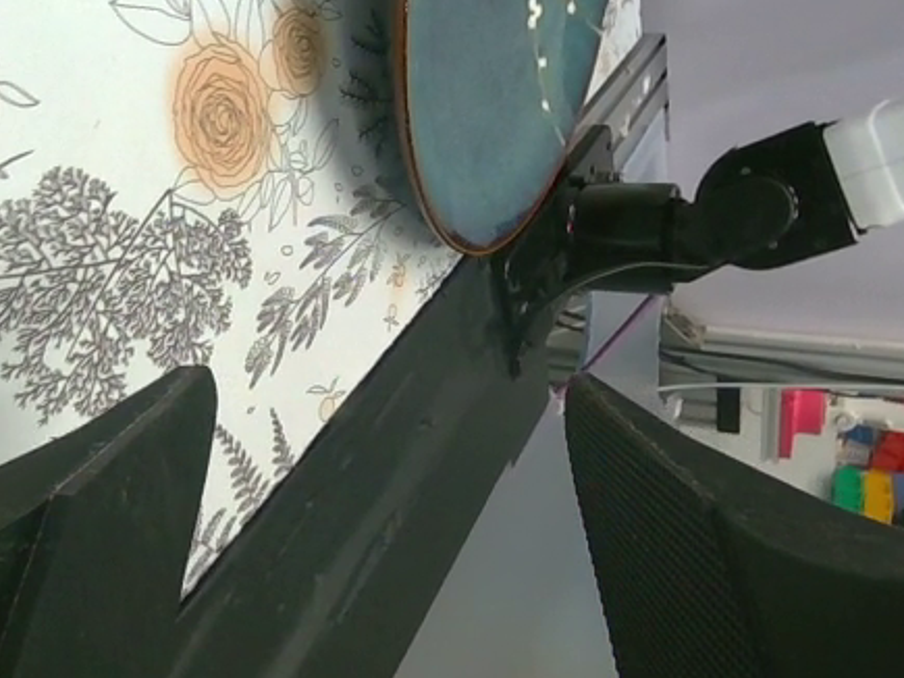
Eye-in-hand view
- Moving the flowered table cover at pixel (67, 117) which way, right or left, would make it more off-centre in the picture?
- Left
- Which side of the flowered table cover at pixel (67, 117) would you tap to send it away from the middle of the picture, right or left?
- Right
